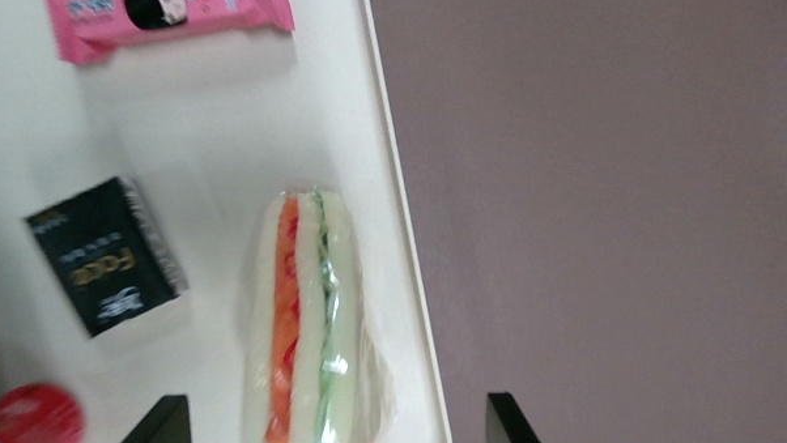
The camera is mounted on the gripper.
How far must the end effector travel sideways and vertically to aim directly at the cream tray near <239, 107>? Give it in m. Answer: 0.07 m to the left / 0.10 m up.
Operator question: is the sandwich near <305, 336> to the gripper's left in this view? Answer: Yes.
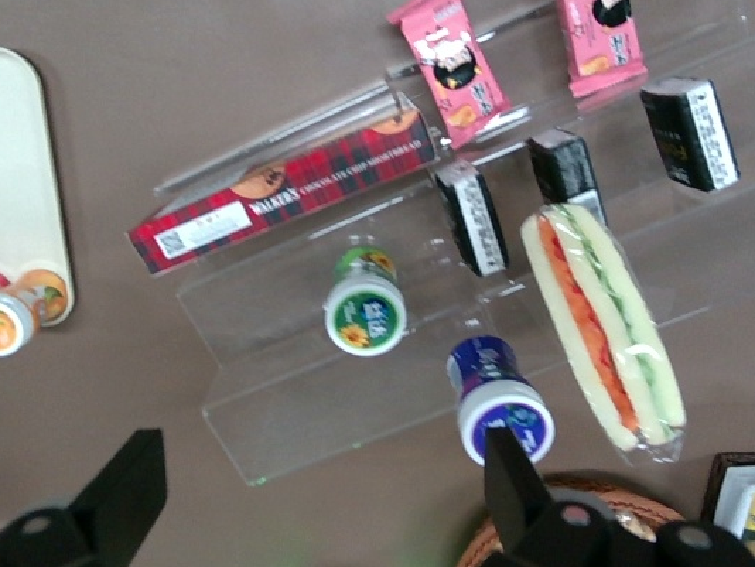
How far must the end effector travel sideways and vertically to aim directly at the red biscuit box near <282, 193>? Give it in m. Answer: 0.05 m to the left / 0.06 m up.
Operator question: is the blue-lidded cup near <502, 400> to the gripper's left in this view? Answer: No.
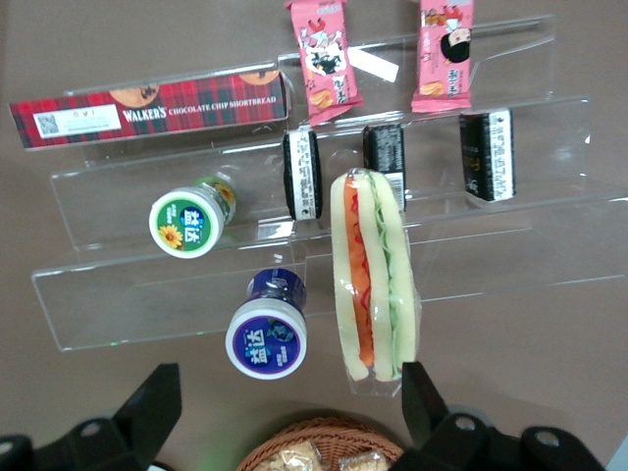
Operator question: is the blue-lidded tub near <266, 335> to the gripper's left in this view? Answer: Yes.
